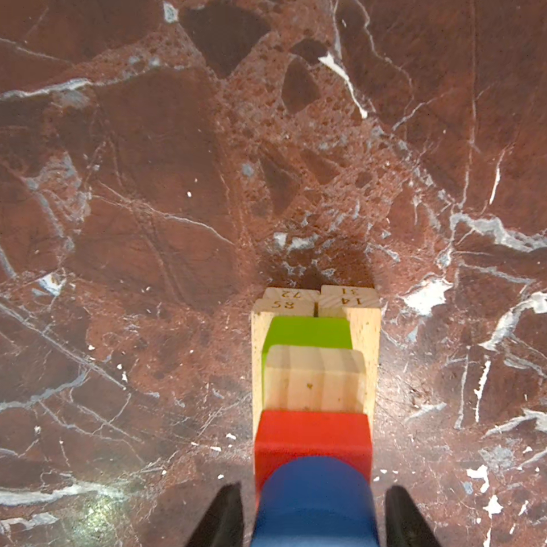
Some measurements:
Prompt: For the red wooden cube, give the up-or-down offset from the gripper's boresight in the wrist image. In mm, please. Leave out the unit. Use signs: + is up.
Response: +12

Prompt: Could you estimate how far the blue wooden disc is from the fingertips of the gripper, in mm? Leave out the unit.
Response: 11

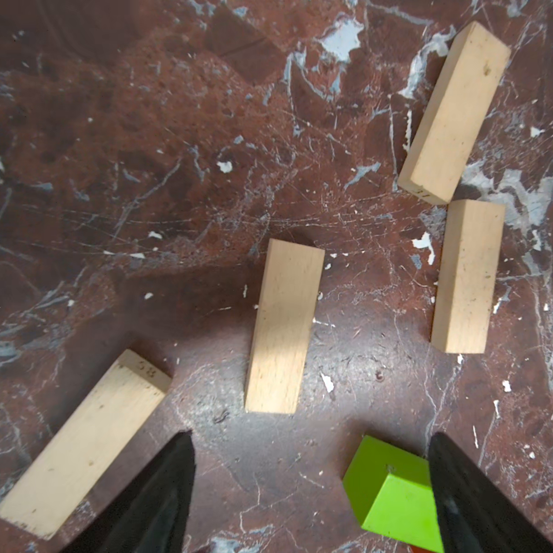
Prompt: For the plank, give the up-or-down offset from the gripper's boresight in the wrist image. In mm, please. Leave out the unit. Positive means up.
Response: +4

